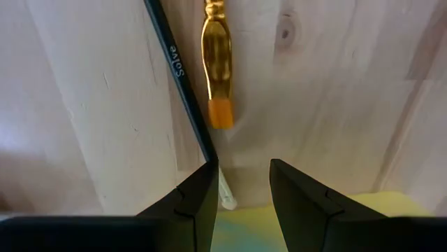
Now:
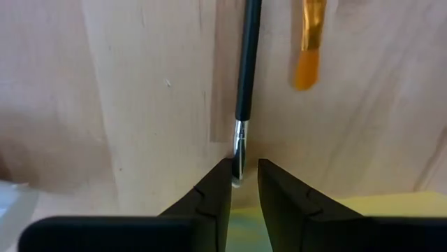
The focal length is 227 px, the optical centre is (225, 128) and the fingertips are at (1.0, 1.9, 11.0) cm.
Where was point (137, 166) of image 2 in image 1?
[119, 193]
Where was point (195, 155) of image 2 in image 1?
[167, 179]
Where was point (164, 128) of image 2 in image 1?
[137, 162]
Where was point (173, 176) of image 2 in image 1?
[150, 195]
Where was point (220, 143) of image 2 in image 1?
[188, 170]
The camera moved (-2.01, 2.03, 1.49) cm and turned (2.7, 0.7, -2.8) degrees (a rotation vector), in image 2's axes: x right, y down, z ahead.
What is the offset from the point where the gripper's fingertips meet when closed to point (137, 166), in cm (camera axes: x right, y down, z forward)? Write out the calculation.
Match in image 1: (119, 193)
Lens distortion: small
Corrected for the turn = (119, 193) rotated by (-2.7, -0.7, 2.8) degrees = (111, 200)
Shift in y = 200 - 166 = 34 px
Pixels from centre = 200 - 128 = 72 px
Depth = (focal length · move down - pixels from centre · move ahead) / shift = (227 · 2.03 - 72 · 1.49) / 34 = (460.81 - 107.28) / 34 = 353.53 / 34 = 10.4 cm
Right of the camera = (x - centre x) · depth / focal length = (137 - 225) · 10.4 / 227 = -4.0 cm
Down from the camera = (y - centre y) · depth / focal length = (166 - 128) · 10.4 / 227 = 1.7 cm
Offset = (right, down, depth) - fingertips = (-4.0, 1.7, 10.4) - (1.0, 1.9, 11.0) = (-5.0, -0.2, -0.6) cm
Between the fingers? no
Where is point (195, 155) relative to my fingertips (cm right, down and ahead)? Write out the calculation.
Match in image 1: (167, 179)
Lens distortion: small
Corrected for the turn = (167, 179) rotated by (-2.7, -0.7, 2.8) degrees = (161, 188)
Shift in x = 161 - 195 = -34 px
Pixels from centre = 161 - 225 = -64 px
Depth = (focal length · move right - pixels from centre · move ahead) / shift = (227 · (-2.01) - (-64) · 1.49) / (-34) = (-456.27 - (-95.36)) / (-34) = -360.91 / (-34) = 10.6 cm
Right of the camera = (x - centre x) · depth / focal length = (195 - 225) · 10.6 / 227 = -1.4 cm
Down from the camera = (y - centre y) · depth / focal length = (155 - 128) · 10.6 / 227 = 1.3 cm
Offset = (right, down, depth) - fingertips = (-1.4, 1.3, 10.6) - (1.0, 1.9, 11.0) = (-2.4, -0.6, -0.4) cm
Between the fingers? maybe
